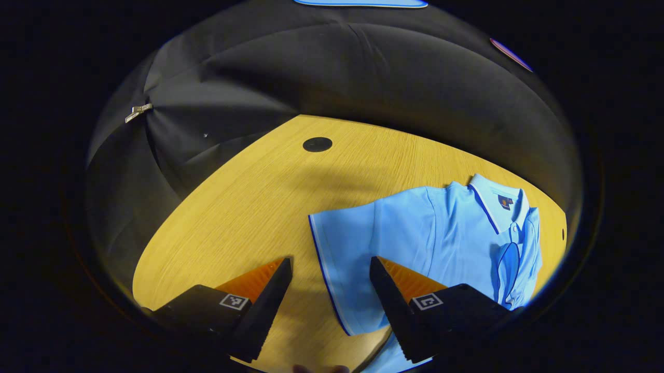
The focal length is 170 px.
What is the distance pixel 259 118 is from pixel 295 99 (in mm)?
115

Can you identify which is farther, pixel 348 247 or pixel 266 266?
pixel 348 247

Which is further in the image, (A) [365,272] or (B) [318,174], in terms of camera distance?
(B) [318,174]

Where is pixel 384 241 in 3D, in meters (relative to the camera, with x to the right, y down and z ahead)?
(0.053, 0.058, 0.152)

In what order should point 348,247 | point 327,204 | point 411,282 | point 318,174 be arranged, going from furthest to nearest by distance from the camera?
point 318,174, point 327,204, point 348,247, point 411,282

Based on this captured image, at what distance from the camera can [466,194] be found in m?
0.186

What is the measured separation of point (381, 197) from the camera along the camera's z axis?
0.196 metres

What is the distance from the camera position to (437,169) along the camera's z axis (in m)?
0.231

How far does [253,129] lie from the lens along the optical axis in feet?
1.274

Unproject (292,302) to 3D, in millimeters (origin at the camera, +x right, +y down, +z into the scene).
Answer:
(-34, 114, 112)

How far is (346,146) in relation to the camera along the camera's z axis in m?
0.276

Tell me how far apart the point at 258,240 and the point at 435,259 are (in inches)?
7.41

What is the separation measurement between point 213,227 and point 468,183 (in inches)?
15.10

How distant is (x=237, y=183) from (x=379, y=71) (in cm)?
30.9

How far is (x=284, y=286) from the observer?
0.111 m

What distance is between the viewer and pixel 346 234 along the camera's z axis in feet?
0.521

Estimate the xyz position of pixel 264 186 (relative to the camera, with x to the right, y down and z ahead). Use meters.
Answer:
(-0.091, -0.006, 0.216)

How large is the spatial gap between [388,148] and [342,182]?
12.5 cm

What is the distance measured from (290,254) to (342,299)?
7.0 centimetres

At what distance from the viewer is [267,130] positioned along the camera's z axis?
40.1 cm

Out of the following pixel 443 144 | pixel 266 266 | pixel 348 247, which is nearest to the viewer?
pixel 266 266

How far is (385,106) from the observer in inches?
10.59
